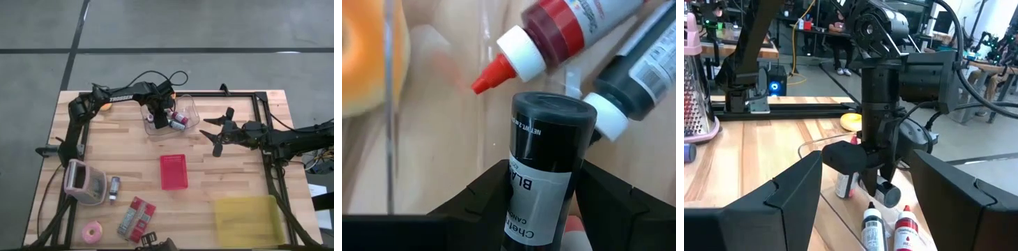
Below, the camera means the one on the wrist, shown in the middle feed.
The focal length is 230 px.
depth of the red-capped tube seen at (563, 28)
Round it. 10 cm.
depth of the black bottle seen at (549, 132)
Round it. 7 cm.
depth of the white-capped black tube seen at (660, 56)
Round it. 10 cm.
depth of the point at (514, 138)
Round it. 8 cm.
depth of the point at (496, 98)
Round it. 14 cm.
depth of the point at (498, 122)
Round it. 14 cm.
